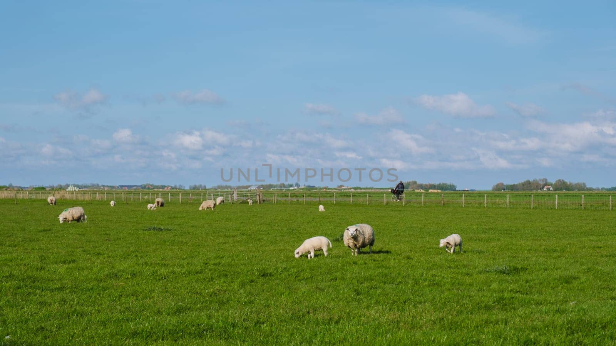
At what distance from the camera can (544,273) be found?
42.5 ft

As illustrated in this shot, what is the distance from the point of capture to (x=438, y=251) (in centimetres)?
1727

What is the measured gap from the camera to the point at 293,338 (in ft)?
25.4

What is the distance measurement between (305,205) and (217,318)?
4646cm

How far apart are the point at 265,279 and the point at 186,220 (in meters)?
20.5

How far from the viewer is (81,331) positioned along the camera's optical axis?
8.01 m

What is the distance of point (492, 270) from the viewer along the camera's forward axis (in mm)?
13242

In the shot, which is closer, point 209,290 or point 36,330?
point 36,330

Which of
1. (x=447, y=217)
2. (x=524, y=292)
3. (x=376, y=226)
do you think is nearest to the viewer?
(x=524, y=292)

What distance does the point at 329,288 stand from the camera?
11.2m

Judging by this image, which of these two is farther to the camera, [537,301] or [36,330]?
[537,301]

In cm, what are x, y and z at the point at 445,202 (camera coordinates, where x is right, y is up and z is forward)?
(1705, -361, 6019)

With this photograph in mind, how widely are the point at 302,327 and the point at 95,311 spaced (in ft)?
13.4

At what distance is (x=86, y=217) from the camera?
3291cm

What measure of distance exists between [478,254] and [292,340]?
10862 mm

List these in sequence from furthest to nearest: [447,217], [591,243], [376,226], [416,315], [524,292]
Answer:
[447,217]
[376,226]
[591,243]
[524,292]
[416,315]

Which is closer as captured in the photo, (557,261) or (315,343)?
(315,343)

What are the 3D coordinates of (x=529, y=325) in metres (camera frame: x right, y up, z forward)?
(3.74, -2.58, 8.20)

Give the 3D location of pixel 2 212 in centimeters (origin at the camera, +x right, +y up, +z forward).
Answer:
(-2480, -317, 3928)

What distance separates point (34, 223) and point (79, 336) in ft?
76.7

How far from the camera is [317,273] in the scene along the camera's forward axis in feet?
43.2

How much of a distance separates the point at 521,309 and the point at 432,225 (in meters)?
18.7

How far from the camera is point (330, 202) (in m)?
62.2
